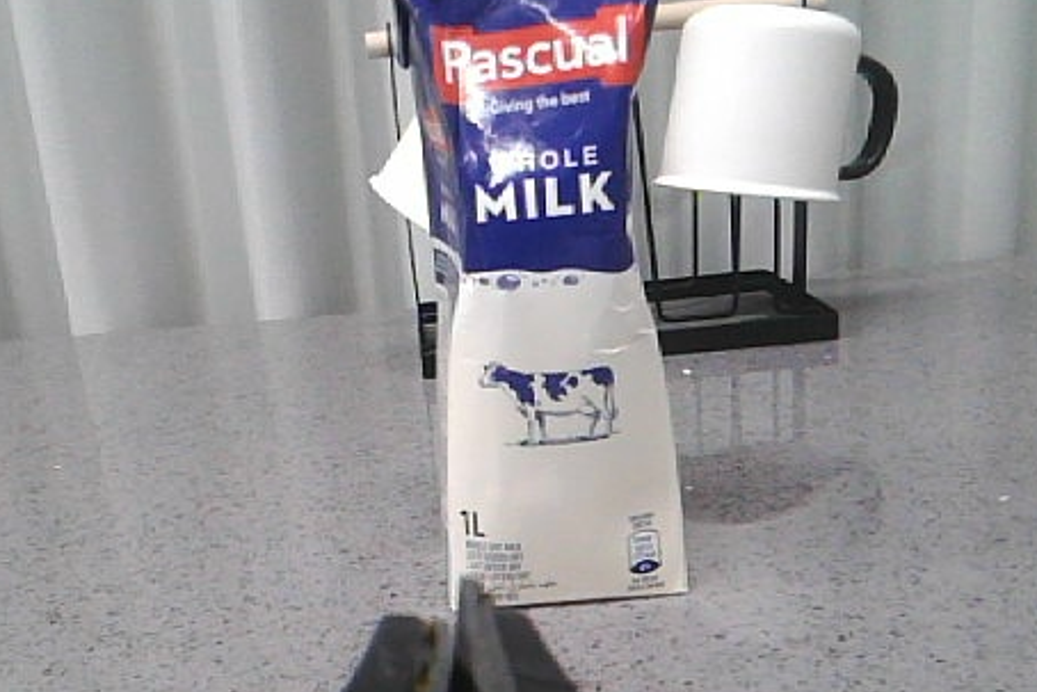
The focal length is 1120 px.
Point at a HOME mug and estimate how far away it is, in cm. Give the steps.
Location: (764, 74)
Opposite edges: (772, 195), (791, 8)
Size in pixels = √((791 − 772)² + (195 − 8)²) = 188 px
True size ≈ 8.5 cm
Depth = focal length × true size / size in pixels = 1120 × 8.5 / 188 = 50.6 cm
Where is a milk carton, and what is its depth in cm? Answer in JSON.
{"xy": [563, 496], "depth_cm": 33.6}
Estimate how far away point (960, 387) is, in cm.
52.6
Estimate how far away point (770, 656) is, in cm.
31.9
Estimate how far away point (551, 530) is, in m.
0.342
